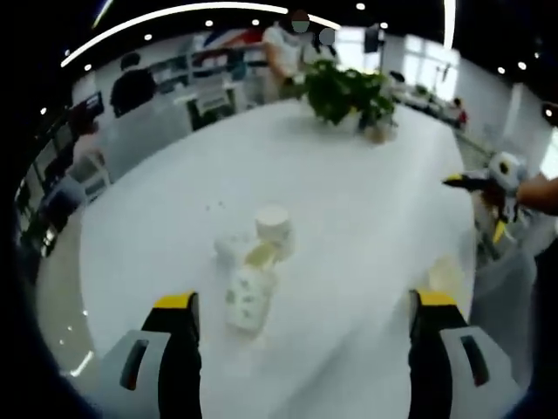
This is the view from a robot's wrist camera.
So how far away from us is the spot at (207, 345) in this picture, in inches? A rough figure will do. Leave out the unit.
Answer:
8
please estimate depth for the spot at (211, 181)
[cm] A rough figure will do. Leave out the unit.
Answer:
48
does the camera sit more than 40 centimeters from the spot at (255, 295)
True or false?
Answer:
False.
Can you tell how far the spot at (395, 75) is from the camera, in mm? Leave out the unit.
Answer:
2353
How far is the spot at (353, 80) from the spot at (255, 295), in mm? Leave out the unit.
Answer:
680
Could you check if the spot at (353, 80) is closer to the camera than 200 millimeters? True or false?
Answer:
False.
